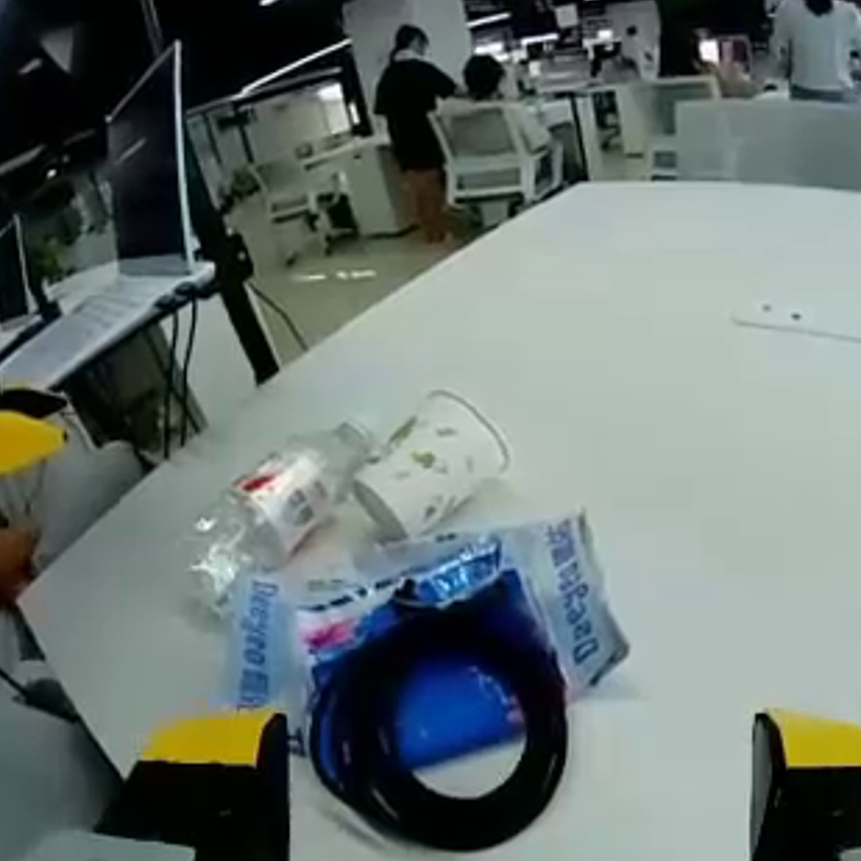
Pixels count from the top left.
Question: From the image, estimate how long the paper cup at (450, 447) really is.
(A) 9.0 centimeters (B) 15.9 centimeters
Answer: A

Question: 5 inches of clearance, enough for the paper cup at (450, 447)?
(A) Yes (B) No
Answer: A

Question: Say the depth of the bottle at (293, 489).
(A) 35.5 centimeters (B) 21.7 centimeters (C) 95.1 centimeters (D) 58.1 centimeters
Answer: A

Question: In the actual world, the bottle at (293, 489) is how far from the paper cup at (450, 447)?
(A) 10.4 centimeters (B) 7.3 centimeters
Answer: A

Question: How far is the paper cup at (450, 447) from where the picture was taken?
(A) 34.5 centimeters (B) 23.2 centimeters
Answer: A

